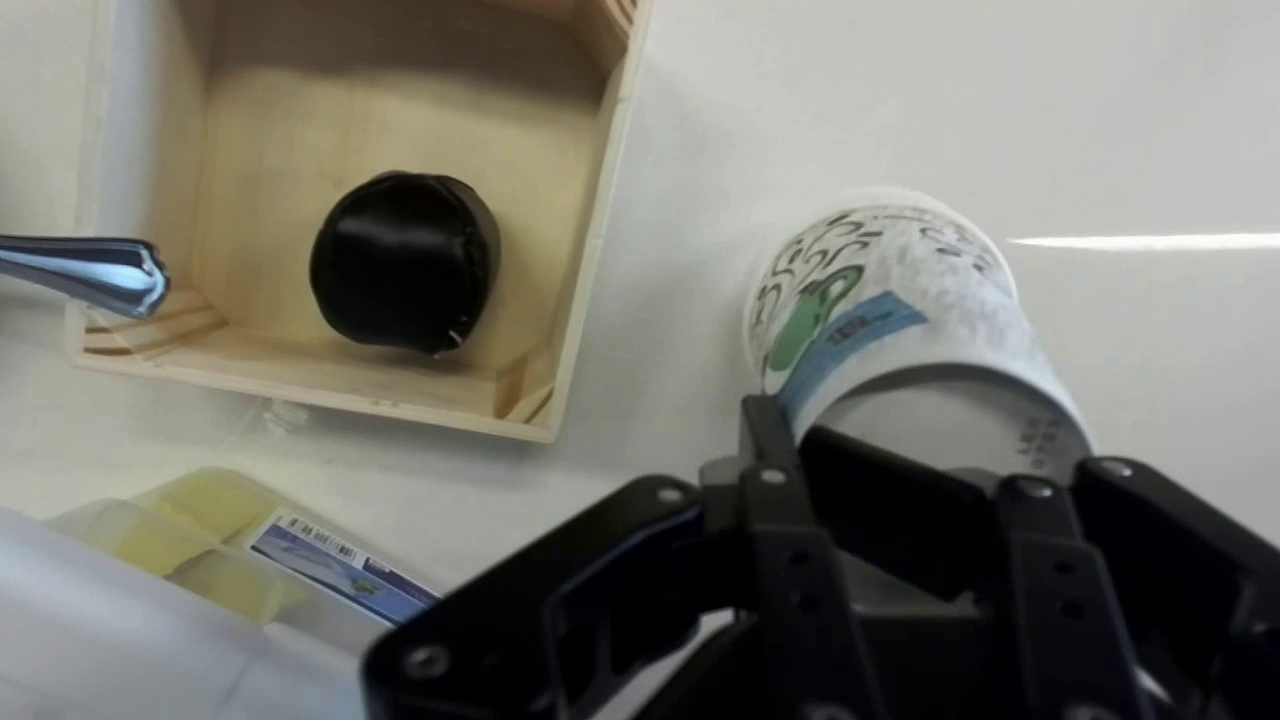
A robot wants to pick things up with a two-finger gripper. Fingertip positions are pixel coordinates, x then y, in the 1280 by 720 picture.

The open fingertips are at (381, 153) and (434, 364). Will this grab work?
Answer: No

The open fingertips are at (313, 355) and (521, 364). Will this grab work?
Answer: No

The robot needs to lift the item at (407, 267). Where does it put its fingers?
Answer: [[303, 258], [517, 256]]

